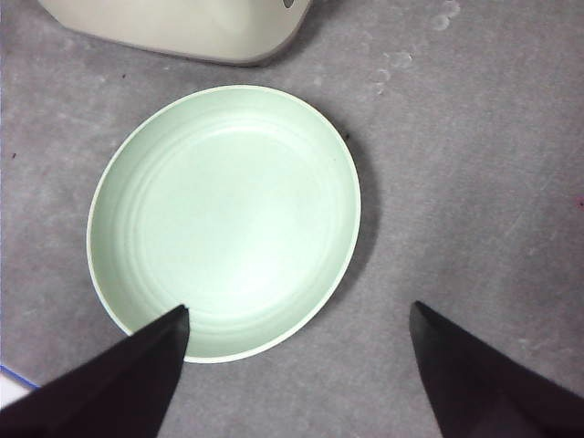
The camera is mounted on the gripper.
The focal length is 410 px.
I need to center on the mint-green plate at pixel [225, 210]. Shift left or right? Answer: left
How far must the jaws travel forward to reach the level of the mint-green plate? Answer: roughly 18.8 cm
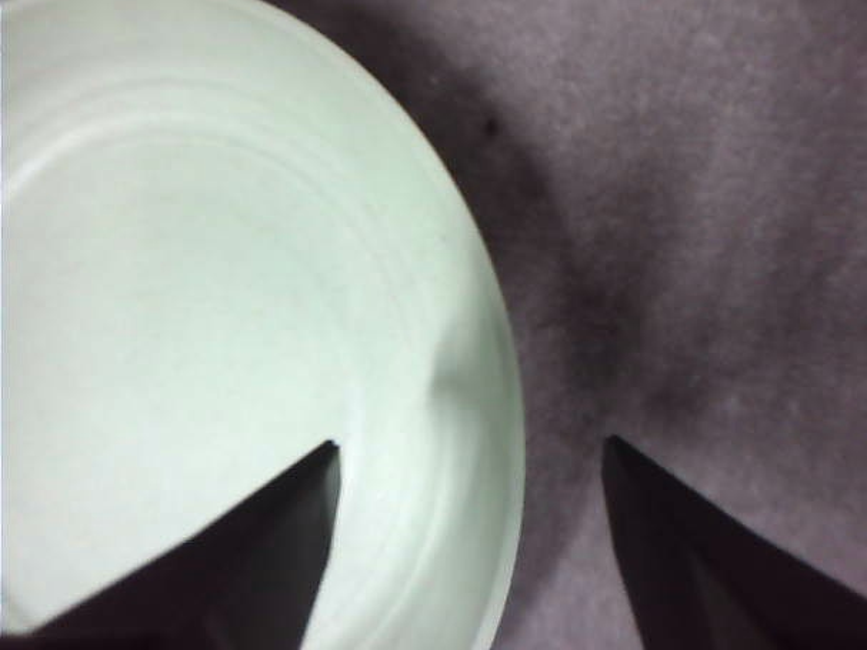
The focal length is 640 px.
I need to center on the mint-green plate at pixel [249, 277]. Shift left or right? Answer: left
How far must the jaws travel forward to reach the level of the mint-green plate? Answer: roughly 4.7 cm
